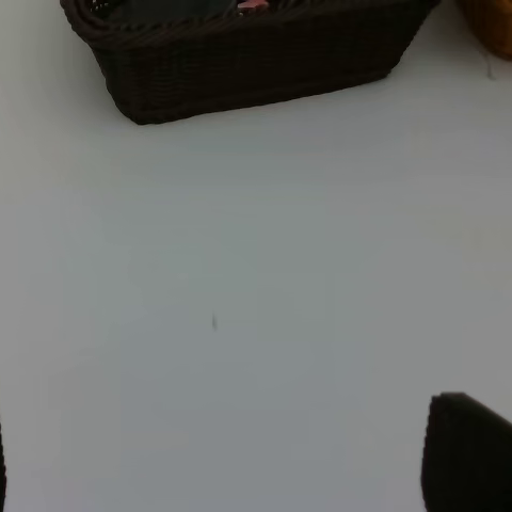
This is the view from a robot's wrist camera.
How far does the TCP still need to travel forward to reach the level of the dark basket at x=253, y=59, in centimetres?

39.2 centimetres along the approach axis.

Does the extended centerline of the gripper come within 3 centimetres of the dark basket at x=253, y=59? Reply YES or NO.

NO

